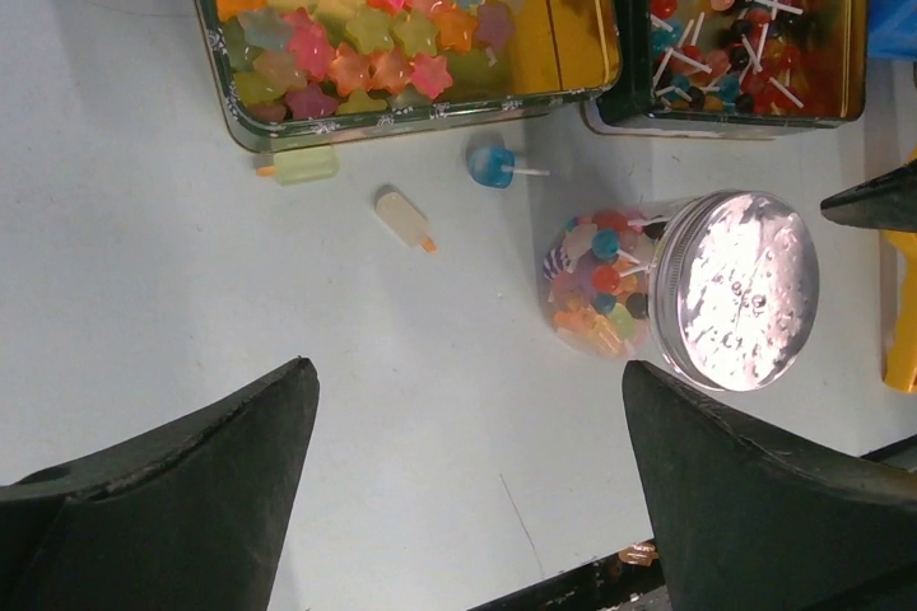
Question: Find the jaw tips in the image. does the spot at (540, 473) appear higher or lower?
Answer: lower

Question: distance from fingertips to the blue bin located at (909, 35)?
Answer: 39.1 cm

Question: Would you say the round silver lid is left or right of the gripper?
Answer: right

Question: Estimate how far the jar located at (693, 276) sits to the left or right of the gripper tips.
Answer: 8.9 cm to the right

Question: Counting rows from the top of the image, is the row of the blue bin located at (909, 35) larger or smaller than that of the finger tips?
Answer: smaller

